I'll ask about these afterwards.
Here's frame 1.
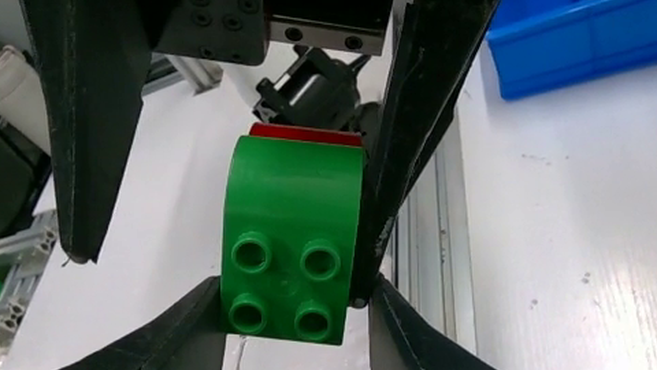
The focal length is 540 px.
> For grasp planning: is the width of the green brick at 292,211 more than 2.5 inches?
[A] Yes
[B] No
B
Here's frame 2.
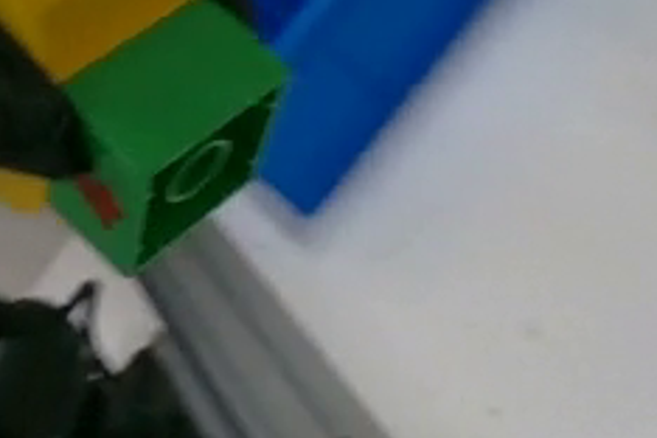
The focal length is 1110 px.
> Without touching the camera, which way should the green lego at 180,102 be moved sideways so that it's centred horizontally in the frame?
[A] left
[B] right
B
